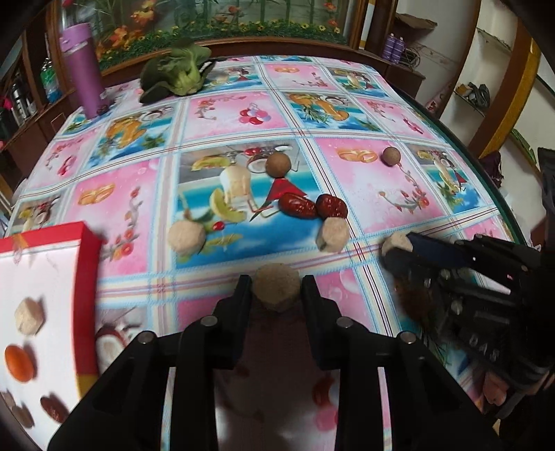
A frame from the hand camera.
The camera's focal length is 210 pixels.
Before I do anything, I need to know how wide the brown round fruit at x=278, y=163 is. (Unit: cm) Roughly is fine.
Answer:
2 centimeters
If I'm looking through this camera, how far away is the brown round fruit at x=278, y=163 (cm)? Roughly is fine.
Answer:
17 centimeters
